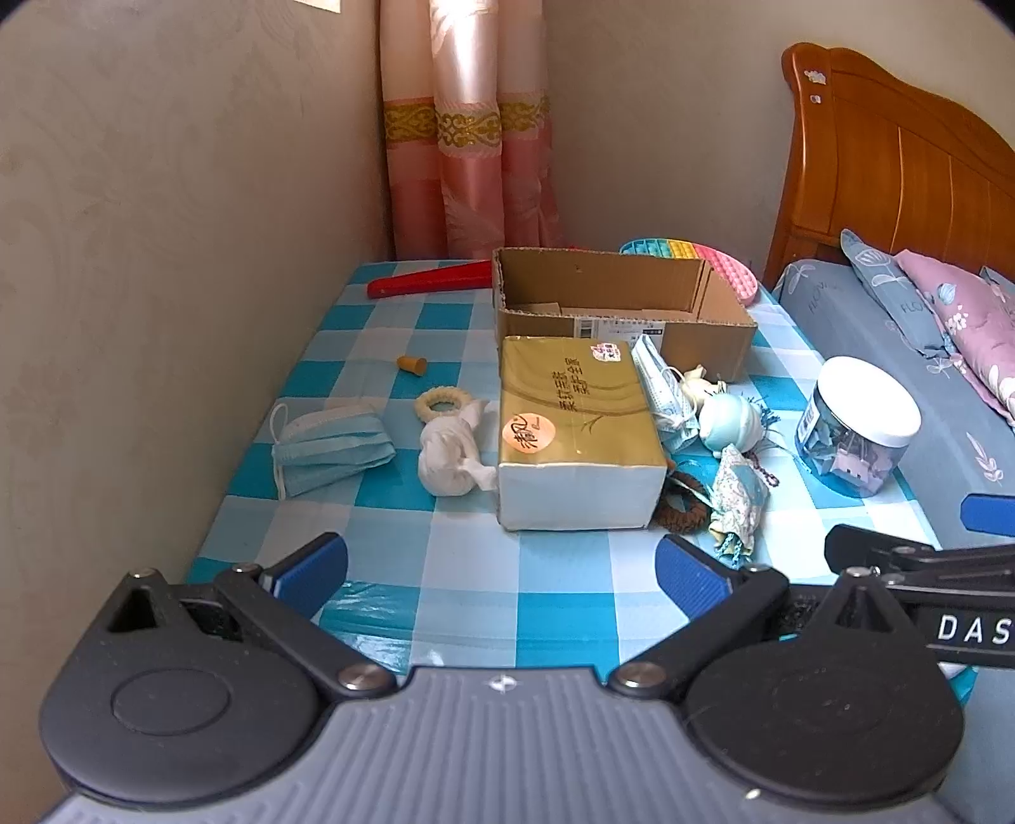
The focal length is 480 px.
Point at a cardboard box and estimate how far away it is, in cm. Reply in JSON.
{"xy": [579, 461], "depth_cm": 24.6}
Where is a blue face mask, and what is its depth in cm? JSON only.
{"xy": [322, 447], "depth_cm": 29.6}
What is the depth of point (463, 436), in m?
0.298
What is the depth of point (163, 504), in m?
0.232
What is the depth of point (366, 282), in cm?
54.7
